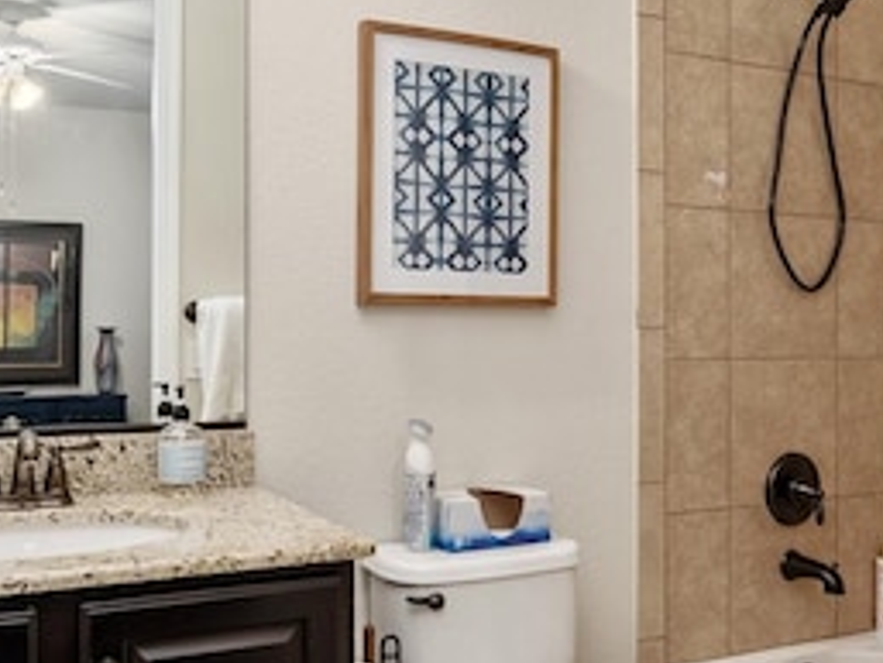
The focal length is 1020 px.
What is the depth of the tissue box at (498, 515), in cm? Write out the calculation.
Opposite edges: (431, 523), (550, 513)
True span ≈ 23.8 cm
Span in pixels = √((550 − 431)² + (523 − 513)²) = 119 px
Distance = focal length × true span ÷ span in pixels = 1020 × 23.8 ÷ 119 = 204.0 cm
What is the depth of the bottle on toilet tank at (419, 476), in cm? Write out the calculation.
Opposite edges: (420, 419), (416, 549)
True span ≈ 25.1 cm
Span in pixels = √((420 − 416)² + (549 − 419)²) = 130 px
Distance = focal length × true span ÷ span in pixels = 1020 × 25.1 ÷ 130 = 196.9 cm
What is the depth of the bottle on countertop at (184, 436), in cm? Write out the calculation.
Opposite edges: (181, 385), (181, 487)
True span ≈ 18.2 cm
Span in pixels = 487 − 385 = 102 px
Distance = focal length × true span ÷ span in pixels = 1020 × 18.2 ÷ 102 = 182.0 cm
